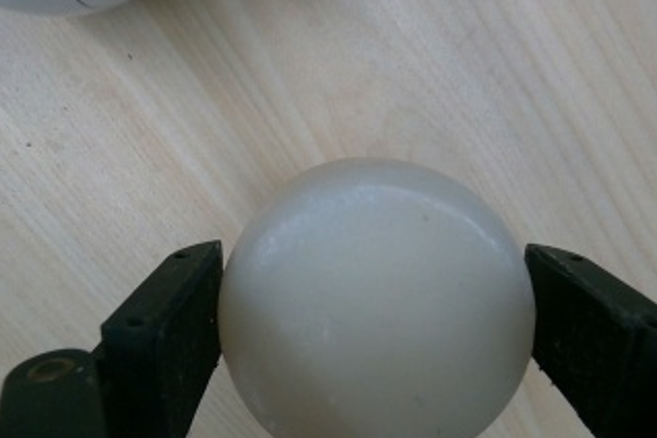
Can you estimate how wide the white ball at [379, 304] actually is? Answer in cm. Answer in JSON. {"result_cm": 5.6}
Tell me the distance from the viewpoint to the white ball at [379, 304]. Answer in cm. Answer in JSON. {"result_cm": 7.5}
